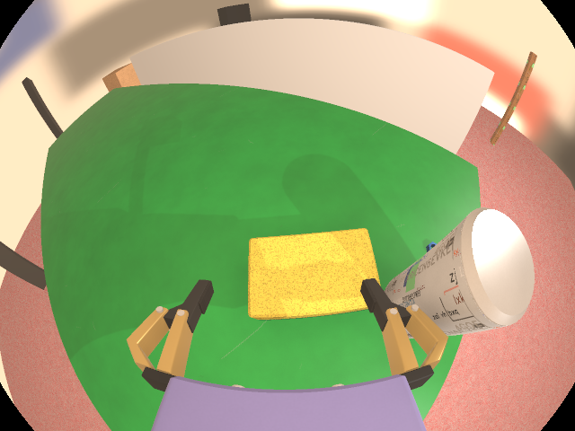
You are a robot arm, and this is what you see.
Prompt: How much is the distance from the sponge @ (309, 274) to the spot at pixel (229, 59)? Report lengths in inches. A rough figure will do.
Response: 32 inches

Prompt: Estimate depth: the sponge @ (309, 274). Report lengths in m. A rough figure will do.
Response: 0.16 meters

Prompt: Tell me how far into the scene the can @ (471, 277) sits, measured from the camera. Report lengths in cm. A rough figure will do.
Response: 6 centimeters

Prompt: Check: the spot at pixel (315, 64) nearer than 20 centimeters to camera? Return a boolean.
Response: false

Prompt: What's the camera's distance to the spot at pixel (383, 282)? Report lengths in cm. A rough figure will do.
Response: 18 centimeters

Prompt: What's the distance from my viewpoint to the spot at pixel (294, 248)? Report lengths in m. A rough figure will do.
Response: 0.17 meters

